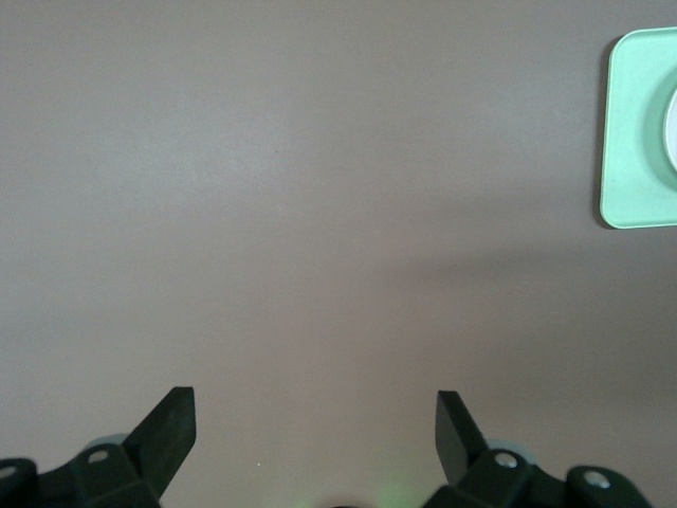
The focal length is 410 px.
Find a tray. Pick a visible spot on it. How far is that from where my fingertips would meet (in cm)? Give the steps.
Where the fingertips would meet: at (316, 413), depth ≈ 16.4 cm
Tray: at (638, 198), depth ≈ 58.9 cm
Forward = object depth − fingertip depth = 58.9 − 16.4 = 42.5 cm
Right of the fingertips ≈ 44.0 cm
Down from the fingertips ≈ -14.9 cm
Total distance = √(forward² + right² + down²) = √(42.5² + 44.0² + (-14.9)²) = 63.0 cm
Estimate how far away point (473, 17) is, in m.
0.548
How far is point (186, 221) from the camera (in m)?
0.602
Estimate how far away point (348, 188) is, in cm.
59.2
